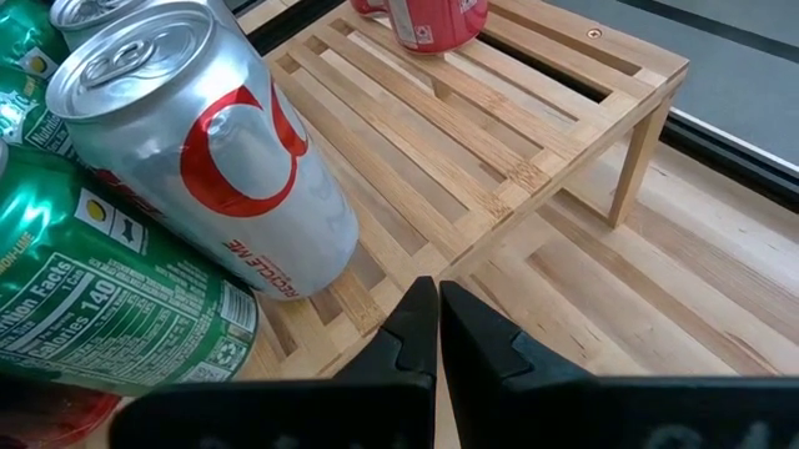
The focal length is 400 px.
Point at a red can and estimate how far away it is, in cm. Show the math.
Position in the image: (437, 24)
Opposite edges: (392, 26), (483, 26)
Apparent size = 483 - 392 = 91 px
True size: about 6.0 cm
Distance from the camera = focal length * true size / apparent size = 400 * 6.0 / 91 = 26.4 cm
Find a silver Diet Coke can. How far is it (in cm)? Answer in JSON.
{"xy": [167, 100], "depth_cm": 10.6}
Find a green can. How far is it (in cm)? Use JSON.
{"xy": [129, 318], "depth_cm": 13.0}
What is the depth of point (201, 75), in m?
0.110
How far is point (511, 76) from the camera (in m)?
0.250
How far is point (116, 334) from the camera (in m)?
0.128
